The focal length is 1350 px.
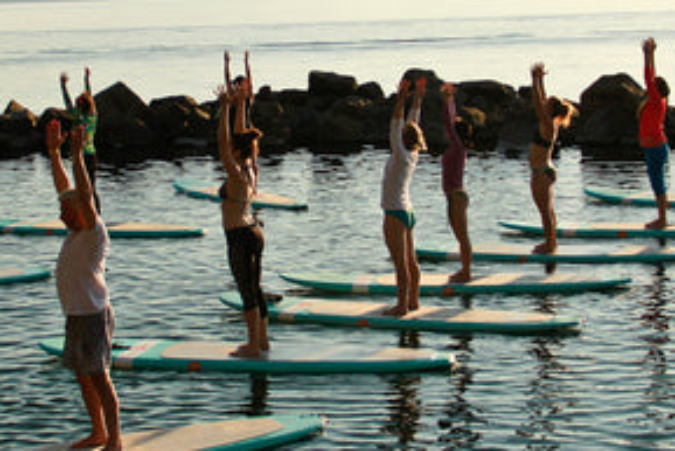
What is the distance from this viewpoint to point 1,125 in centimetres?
4549

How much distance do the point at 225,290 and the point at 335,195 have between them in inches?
454

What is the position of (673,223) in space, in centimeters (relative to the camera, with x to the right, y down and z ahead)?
(608, -5, 2477)

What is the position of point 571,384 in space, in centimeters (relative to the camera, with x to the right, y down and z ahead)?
(245, 167, 1439)

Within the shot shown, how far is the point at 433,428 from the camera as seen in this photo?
1283cm

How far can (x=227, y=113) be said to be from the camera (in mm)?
13411

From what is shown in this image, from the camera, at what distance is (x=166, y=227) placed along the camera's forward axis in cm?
2529

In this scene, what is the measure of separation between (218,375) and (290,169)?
22.7 meters

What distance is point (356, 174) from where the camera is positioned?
117 feet

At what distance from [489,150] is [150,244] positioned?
62.9 feet

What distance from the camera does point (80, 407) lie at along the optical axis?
13.5m

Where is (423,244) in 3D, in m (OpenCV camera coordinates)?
(1.48, 0.32, 23.33)

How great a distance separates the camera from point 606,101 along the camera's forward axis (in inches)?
1694

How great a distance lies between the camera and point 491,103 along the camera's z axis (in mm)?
47831

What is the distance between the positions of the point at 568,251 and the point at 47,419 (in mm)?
11186

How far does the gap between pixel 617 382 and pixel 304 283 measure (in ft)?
21.2

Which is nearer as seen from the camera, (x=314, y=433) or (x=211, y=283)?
(x=314, y=433)

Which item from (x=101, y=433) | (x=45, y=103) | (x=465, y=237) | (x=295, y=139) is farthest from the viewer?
(x=45, y=103)

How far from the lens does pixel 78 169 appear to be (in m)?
10.8

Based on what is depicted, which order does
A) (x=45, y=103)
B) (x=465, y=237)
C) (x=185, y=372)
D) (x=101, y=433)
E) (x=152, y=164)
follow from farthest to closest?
(x=45, y=103)
(x=152, y=164)
(x=465, y=237)
(x=185, y=372)
(x=101, y=433)

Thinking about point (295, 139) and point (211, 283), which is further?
point (295, 139)

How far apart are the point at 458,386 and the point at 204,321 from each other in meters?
4.65

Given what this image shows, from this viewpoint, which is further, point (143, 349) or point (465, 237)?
point (465, 237)
